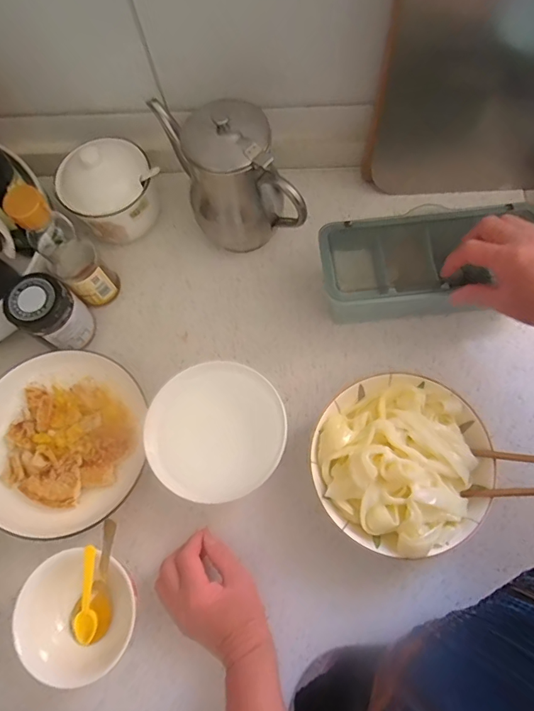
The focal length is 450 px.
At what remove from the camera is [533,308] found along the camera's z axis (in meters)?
0.392

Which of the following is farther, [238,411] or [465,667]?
[238,411]

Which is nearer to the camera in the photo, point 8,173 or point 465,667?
point 465,667

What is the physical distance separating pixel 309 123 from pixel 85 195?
0.287m

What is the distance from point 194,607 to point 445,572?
258mm

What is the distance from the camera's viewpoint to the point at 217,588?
0.416m

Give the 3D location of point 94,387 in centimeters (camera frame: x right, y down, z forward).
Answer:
(-20.1, 3.8, 52.9)

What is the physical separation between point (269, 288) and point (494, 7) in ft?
2.561

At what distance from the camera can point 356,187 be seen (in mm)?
614

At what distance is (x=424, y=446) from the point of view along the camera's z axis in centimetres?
42.7

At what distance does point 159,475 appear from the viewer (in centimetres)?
44.5

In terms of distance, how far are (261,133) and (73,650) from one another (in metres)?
0.558

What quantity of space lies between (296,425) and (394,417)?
0.393ft

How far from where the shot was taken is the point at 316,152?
607 mm

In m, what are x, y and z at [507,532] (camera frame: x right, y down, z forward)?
(0.259, 0.191, 0.469)

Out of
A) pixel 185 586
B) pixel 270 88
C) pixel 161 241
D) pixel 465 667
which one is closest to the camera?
pixel 465 667

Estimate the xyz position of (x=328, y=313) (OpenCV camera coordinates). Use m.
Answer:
(0.076, -0.052, 0.556)

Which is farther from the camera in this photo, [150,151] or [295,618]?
[150,151]

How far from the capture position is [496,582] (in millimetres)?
449

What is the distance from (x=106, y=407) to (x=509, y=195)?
1.924ft

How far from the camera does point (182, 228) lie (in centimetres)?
61.0

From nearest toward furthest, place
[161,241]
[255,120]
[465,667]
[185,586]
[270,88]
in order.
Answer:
[465,667]
[185,586]
[255,120]
[270,88]
[161,241]

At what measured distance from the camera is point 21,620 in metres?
0.419
